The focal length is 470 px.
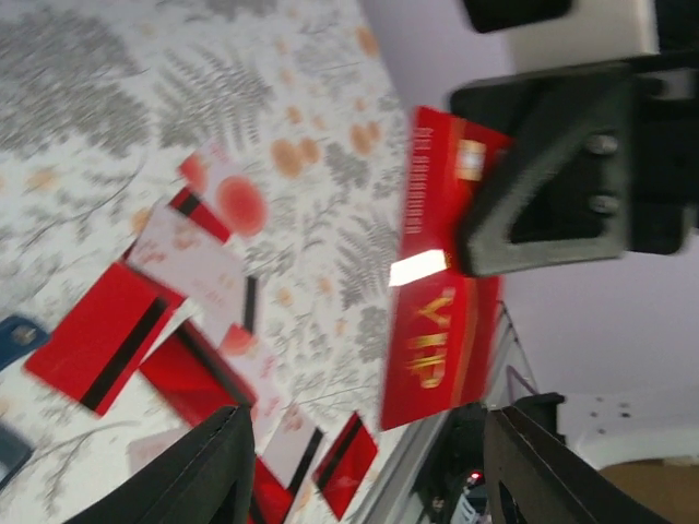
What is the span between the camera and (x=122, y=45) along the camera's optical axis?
0.35 metres

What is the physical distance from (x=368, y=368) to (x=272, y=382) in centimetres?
13.4

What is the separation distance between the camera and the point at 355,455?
0.45 metres

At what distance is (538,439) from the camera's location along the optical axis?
75mm

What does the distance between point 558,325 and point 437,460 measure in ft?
1.24

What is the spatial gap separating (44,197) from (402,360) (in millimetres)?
265

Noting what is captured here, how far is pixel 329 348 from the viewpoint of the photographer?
0.46m

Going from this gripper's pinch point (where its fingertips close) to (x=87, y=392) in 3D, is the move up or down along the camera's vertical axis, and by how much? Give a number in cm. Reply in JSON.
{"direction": "down", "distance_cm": 4.3}

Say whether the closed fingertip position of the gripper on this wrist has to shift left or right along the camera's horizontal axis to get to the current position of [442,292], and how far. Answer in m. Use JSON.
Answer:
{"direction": "right", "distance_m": 0.022}

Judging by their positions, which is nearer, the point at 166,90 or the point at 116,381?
the point at 116,381

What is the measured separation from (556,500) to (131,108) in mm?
373

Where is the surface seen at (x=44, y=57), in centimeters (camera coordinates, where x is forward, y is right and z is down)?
(30.8, -19.7, -13.3)

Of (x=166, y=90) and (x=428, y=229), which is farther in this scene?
(x=166, y=90)

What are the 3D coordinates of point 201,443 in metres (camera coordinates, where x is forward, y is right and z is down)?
(0.075, -0.023, 0.029)

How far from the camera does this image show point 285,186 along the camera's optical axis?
461 millimetres

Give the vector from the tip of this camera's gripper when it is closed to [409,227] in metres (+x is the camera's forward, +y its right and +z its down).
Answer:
(0.026, 0.011, -0.043)

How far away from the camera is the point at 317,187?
49.9cm

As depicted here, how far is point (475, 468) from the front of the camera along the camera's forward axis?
1.783 ft

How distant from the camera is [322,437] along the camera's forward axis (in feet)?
1.38

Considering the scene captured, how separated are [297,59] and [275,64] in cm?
4.2

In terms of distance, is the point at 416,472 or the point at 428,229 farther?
the point at 416,472

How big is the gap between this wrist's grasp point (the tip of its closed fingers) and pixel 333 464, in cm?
36.0

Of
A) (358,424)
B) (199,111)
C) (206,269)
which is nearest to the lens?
(206,269)

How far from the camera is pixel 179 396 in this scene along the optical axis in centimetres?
32.6

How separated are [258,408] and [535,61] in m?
0.31

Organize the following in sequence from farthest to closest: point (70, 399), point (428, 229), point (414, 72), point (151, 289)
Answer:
1. point (414, 72)
2. point (151, 289)
3. point (70, 399)
4. point (428, 229)

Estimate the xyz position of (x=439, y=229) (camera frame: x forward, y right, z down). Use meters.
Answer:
(0.129, 0.025, -0.009)
